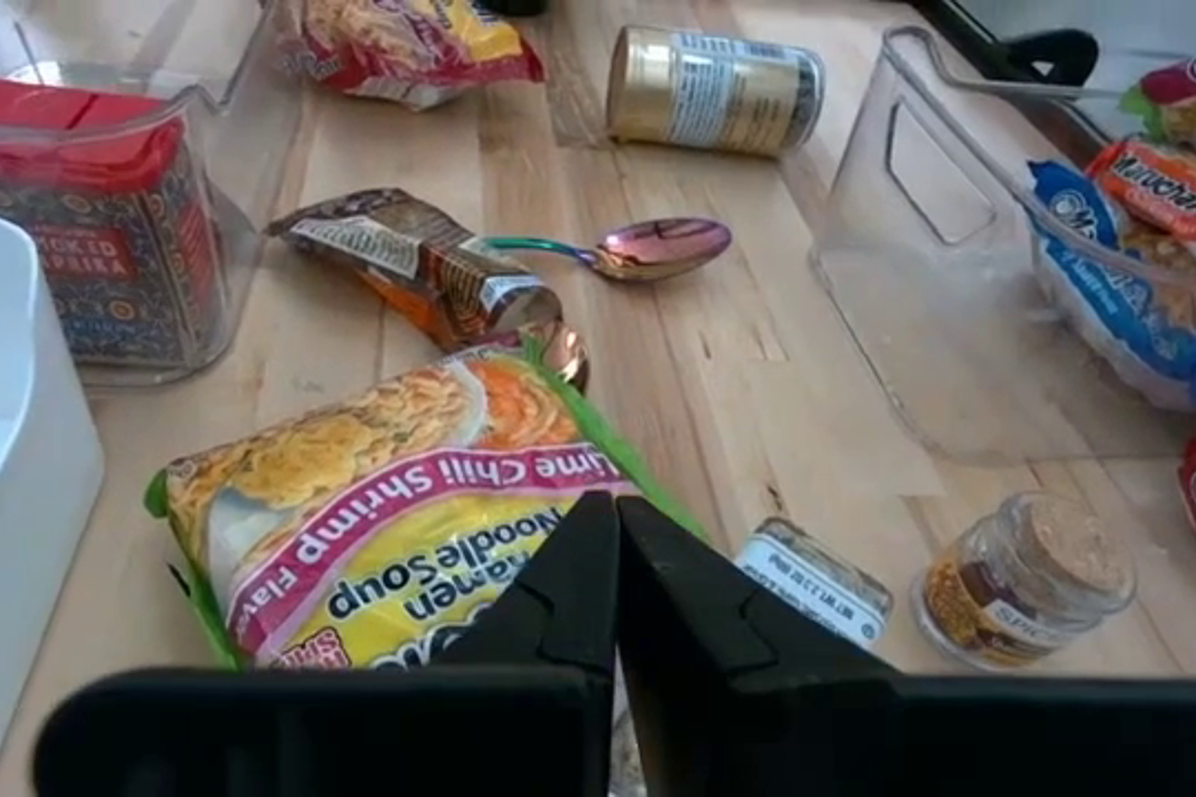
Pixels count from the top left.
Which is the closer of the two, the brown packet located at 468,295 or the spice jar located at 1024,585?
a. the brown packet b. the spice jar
b
